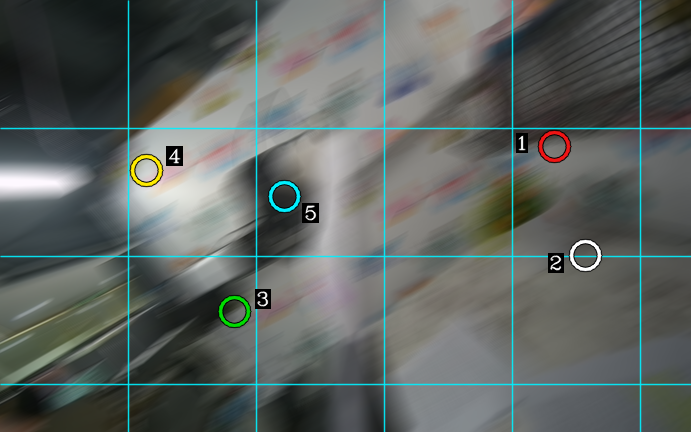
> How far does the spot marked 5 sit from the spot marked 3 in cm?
41.3 cm.
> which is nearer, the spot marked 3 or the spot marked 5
The spot marked 5.
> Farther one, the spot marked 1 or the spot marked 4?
The spot marked 4.
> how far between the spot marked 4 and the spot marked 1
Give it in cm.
114.5 cm.
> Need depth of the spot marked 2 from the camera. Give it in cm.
46.2 cm.
